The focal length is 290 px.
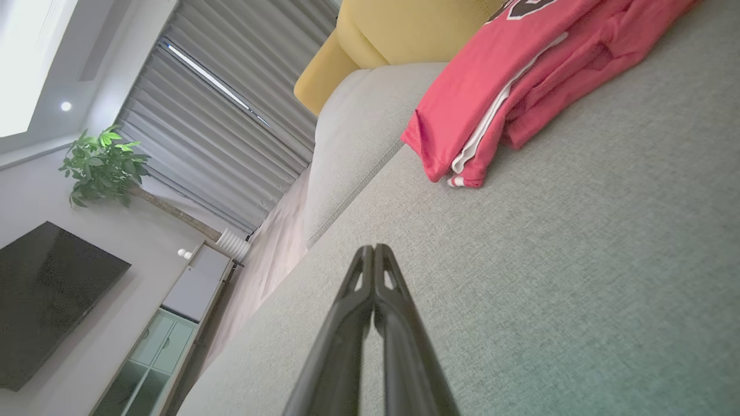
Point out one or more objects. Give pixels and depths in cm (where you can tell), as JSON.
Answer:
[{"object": "dark screen", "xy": [47, 294]}, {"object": "plant", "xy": [101, 168], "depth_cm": 255.2}, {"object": "cabinet", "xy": [168, 335], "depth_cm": 201.5}, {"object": "garment", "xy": [520, 86], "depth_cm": 20.0}]

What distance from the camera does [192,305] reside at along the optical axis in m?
2.308

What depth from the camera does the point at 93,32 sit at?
2.422m

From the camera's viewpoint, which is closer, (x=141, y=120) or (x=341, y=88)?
(x=341, y=88)

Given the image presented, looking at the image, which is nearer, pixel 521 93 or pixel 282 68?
pixel 521 93

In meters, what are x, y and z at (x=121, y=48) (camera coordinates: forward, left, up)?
(2.807, 2.588, 1.899)

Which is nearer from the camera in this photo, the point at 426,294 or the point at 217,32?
the point at 426,294

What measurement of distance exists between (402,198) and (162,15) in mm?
3855

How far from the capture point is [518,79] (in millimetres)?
208

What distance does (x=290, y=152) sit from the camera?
3.575 meters

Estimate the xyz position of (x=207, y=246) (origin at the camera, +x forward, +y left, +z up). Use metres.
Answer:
(2.902, 1.676, -0.156)

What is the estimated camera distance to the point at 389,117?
2.072 feet

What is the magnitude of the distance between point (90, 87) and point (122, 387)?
3093 mm

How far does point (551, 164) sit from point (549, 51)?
3.41 inches

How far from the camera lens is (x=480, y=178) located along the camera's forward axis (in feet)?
0.723

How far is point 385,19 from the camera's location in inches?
34.14

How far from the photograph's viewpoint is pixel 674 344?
101 millimetres

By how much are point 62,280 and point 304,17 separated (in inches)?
124.80
